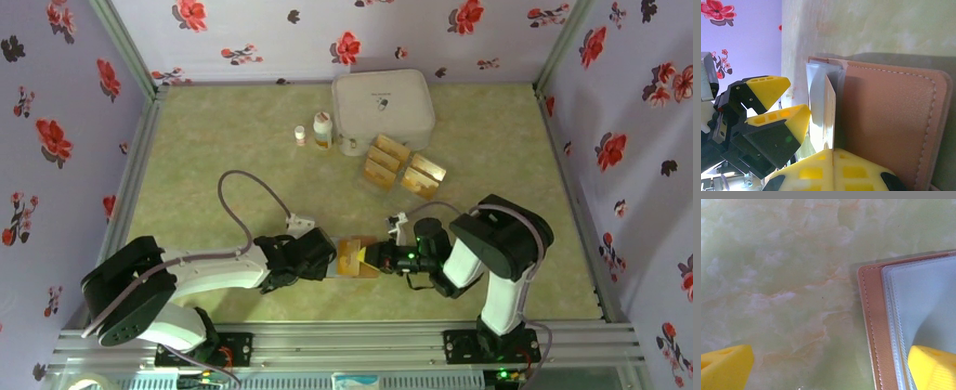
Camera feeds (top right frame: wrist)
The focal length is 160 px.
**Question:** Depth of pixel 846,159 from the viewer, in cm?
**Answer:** I'd say 7.7 centimetres.

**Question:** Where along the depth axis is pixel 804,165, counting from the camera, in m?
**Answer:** That's 0.072 metres.

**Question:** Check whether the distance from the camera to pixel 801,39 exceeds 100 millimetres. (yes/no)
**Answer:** Yes

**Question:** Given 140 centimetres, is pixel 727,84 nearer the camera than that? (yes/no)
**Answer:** Yes

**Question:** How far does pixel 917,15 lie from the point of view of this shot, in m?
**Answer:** The camera is 0.062 metres from pixel 917,15.

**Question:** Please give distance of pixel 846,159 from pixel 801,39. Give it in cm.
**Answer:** Roughly 23.3 centimetres in a straight line.

